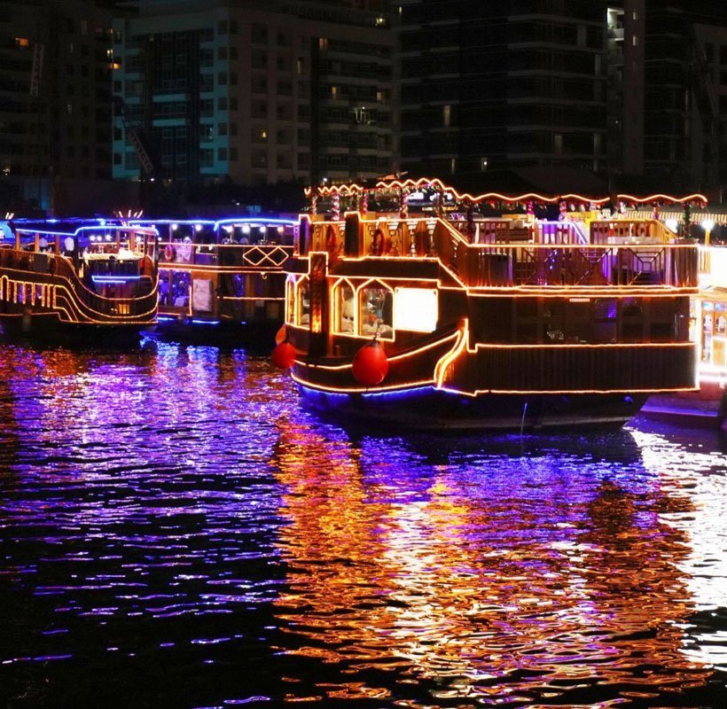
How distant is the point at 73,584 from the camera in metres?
25.3

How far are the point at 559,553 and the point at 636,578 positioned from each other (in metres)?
2.05

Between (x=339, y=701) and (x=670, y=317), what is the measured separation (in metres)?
21.3

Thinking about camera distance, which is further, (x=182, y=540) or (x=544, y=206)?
(x=544, y=206)

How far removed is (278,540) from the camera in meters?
28.6

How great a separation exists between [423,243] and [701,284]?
8.25 metres

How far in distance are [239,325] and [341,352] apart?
3054cm

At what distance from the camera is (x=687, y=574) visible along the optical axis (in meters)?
25.9

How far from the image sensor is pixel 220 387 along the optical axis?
53500 mm

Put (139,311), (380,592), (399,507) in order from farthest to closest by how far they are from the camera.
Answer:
1. (139,311)
2. (399,507)
3. (380,592)

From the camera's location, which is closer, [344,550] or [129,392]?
[344,550]

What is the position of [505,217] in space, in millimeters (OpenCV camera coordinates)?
(4379, -4216, 49750)

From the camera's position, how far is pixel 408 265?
41.6m

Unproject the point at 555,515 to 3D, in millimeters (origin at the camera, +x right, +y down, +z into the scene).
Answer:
(3646, 3056, 30703)

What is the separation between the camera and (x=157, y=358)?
65.3 meters

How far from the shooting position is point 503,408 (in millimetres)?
39531

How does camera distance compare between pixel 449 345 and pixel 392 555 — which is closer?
pixel 392 555

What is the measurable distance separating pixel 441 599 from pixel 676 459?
46.3ft

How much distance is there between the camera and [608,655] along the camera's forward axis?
70.6 ft

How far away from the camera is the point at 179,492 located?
33.3 m

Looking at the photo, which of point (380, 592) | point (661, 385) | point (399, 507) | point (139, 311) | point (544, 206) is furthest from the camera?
point (139, 311)

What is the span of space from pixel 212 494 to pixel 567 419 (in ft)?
34.8

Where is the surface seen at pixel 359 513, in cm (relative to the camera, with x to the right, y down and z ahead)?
(-8, 305, 3100)
